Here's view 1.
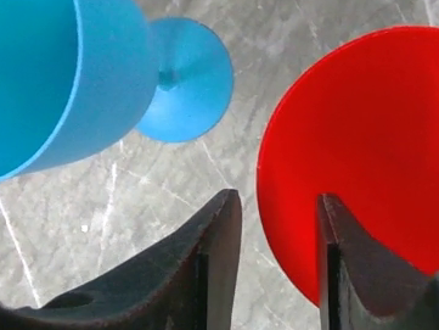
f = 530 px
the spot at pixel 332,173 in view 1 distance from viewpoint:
14.9 centimeters
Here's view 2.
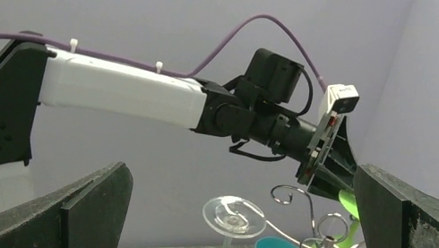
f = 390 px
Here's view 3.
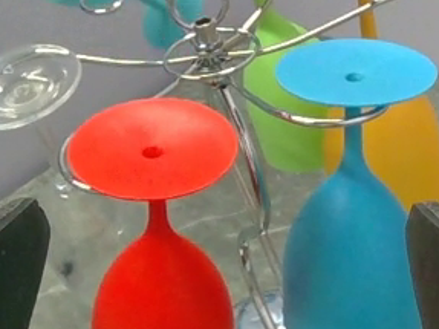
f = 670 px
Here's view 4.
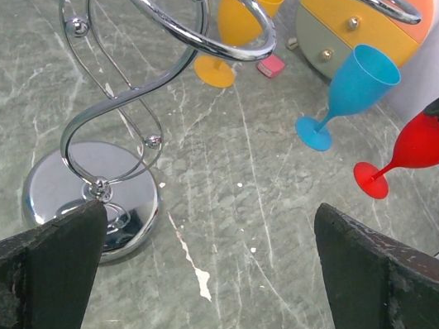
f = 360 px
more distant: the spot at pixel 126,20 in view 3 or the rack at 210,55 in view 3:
the spot at pixel 126,20 in view 3
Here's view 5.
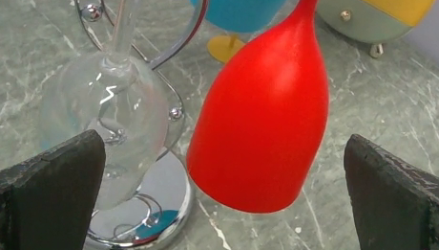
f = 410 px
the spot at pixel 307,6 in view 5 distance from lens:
21.9 centimeters
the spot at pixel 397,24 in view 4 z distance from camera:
59.4 centimeters
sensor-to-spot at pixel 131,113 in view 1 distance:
20.5 centimeters
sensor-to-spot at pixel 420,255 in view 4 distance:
9.0 centimeters
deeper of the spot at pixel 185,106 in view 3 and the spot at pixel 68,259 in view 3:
the spot at pixel 68,259 in view 3
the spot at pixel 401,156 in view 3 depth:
40.9 centimeters
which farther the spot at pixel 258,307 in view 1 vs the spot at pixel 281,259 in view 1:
the spot at pixel 258,307 in view 1
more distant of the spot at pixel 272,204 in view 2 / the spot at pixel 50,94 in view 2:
the spot at pixel 272,204 in view 2
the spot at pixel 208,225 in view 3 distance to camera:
72.9 centimeters
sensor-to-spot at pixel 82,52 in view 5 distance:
58.7 centimeters
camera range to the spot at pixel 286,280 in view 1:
31.7 centimeters
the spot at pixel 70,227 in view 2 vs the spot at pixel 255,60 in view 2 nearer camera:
the spot at pixel 70,227 in view 2
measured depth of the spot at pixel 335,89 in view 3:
29.5 centimeters
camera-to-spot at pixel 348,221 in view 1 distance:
11.3 centimeters
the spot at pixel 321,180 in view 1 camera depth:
14.9 centimeters
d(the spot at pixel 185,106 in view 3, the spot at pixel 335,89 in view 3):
7.2 centimeters
